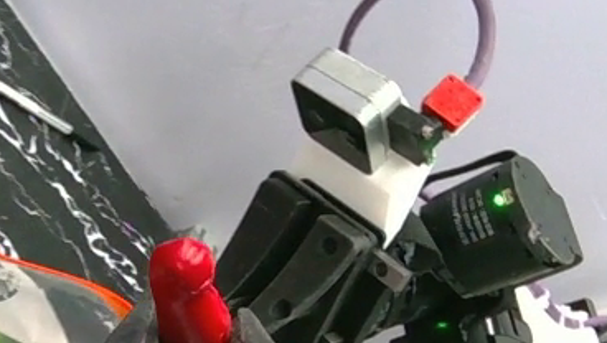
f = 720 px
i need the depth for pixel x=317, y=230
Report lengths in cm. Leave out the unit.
29.6
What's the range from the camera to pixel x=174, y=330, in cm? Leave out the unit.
12.0
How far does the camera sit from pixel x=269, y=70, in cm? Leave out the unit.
75.0
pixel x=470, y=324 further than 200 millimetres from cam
yes
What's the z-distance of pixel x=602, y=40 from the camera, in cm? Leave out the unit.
70.0
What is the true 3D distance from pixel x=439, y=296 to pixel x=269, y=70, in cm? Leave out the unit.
40.5
